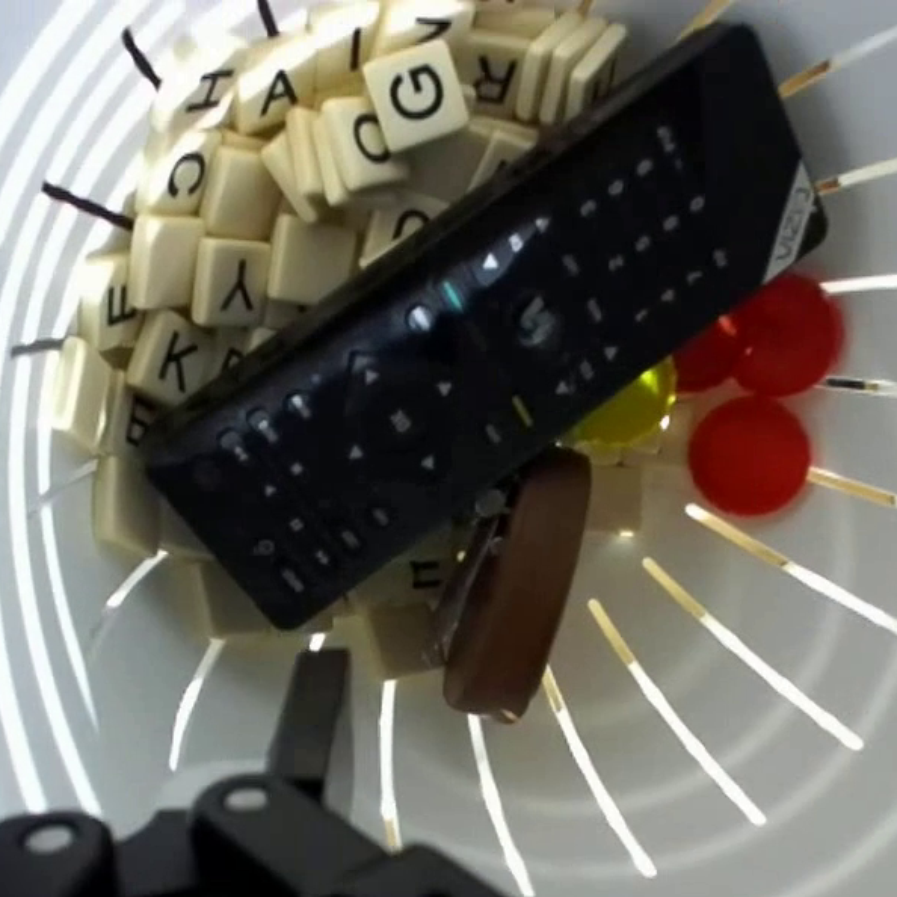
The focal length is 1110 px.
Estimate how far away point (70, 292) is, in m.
0.218
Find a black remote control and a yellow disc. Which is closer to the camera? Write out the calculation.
Black remote control: at (570, 274), depth ≈ 24.1 cm
Yellow disc: at (630, 417), depth ≈ 28.0 cm
Comparison: 24.1 < 28.0
Closer to the camera: black remote control
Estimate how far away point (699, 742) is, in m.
0.281
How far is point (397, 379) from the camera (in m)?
0.238
